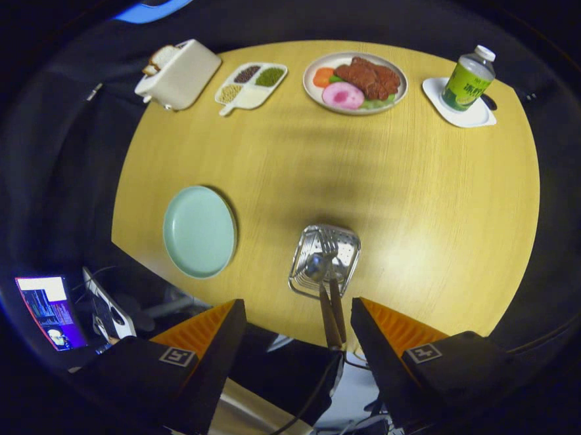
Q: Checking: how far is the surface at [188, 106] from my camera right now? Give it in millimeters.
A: Around 467 mm
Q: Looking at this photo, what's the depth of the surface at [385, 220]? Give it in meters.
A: Around 0.320 m
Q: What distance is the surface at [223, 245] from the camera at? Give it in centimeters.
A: Around 41.0 cm
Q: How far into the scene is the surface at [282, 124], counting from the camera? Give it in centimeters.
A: Around 38.4 cm
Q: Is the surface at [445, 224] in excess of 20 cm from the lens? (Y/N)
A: Y
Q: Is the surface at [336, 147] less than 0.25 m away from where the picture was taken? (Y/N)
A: N
